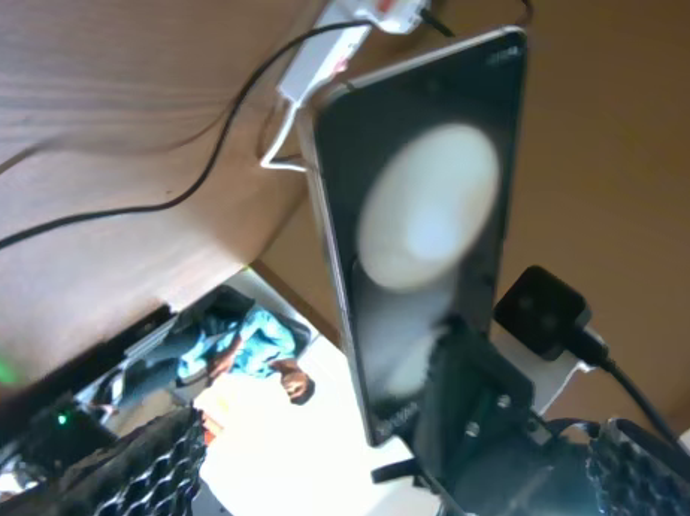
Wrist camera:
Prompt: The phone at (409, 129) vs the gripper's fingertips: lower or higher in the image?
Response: The phone at (409, 129) is higher in the image.

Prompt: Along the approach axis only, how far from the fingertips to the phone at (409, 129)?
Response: Close to 6.3cm.

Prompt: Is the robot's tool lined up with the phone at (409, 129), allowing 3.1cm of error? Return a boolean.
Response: False

